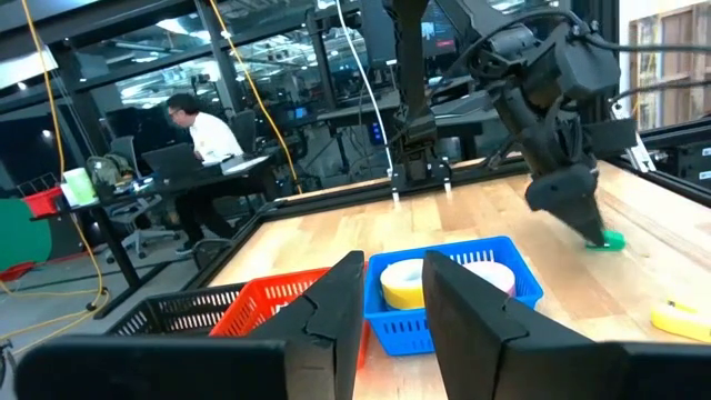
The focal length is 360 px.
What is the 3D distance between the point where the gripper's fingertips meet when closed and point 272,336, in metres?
0.057

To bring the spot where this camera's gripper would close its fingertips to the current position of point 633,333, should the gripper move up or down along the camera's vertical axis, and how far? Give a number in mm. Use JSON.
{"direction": "down", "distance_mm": 90}

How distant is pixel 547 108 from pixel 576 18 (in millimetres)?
91

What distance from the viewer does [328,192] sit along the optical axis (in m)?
0.886

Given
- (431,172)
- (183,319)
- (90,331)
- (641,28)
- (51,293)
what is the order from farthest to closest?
(51,293)
(641,28)
(90,331)
(431,172)
(183,319)

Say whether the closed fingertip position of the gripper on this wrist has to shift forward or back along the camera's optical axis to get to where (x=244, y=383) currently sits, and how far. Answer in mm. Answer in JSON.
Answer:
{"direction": "back", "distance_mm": 73}

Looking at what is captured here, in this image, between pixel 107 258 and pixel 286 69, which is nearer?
pixel 286 69

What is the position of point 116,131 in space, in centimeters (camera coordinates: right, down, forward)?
(-235.6, -70.0, 345.7)

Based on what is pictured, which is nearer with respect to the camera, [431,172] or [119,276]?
[431,172]

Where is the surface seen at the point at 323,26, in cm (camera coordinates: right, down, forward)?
(-15.2, -77.2, 155.6)

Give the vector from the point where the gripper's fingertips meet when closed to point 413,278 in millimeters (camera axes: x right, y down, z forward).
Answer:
(45, 56, 254)

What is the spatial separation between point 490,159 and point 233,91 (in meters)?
3.024

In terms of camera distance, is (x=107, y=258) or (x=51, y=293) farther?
(x=107, y=258)

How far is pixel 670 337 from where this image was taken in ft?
0.946

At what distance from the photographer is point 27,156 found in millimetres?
3369

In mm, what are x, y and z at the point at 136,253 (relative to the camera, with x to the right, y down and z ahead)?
(-2178, 490, 3489)

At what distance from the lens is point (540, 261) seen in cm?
42.7

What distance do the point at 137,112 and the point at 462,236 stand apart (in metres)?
3.818

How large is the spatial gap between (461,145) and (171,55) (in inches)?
128.08

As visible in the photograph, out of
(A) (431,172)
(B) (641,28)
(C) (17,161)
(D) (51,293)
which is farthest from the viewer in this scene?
(C) (17,161)

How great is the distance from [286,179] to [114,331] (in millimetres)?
2657

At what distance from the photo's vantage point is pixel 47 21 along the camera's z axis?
3107 millimetres

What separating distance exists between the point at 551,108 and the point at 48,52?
4.305 meters

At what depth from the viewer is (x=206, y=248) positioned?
2.220 feet

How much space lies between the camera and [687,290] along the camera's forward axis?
33.1 centimetres

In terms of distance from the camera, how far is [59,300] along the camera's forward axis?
2935mm

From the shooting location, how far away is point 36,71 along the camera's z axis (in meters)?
3.123
